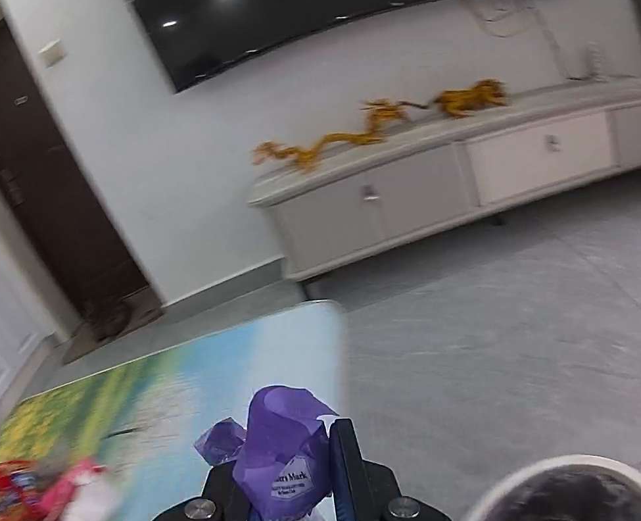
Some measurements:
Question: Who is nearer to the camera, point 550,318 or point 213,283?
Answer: point 550,318

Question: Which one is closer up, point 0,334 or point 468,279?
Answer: point 468,279

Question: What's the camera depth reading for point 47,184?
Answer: 6.4 ft

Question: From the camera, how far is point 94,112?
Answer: 4.2 ft

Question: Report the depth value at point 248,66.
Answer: 4.1 ft

